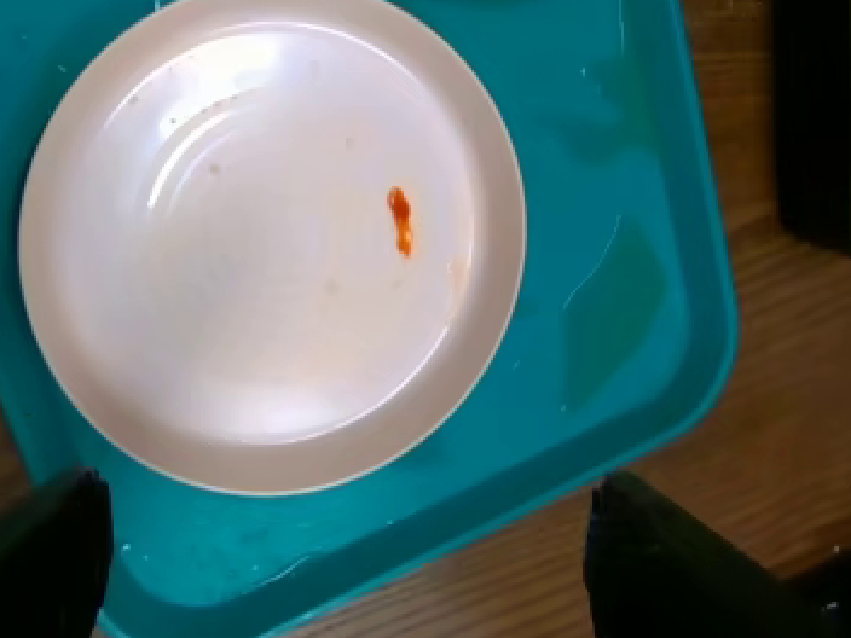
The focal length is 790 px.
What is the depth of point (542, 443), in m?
0.35
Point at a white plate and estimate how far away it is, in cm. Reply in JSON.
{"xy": [267, 349], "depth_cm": 29.8}
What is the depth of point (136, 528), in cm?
29.5
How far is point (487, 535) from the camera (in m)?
0.35
